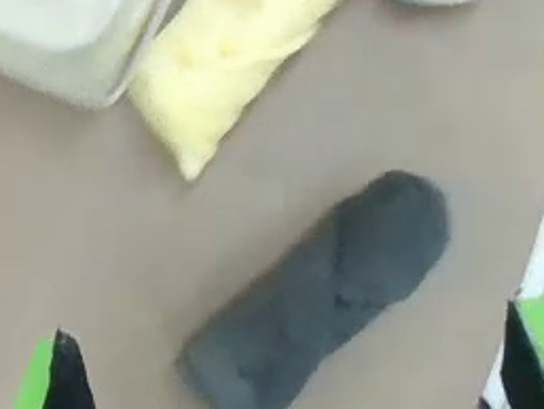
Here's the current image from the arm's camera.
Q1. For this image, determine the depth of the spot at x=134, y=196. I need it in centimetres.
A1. Maybe 55.3 centimetres.

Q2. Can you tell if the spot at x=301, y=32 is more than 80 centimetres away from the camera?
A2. No.

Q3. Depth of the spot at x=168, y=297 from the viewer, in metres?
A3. It's about 0.552 metres away.

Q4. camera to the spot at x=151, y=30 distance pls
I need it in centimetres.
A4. It's 54.6 centimetres away.

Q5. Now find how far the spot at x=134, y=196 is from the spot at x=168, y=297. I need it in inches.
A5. Somewhere around 3.1 inches.

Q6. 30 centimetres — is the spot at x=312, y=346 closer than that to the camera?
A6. No.

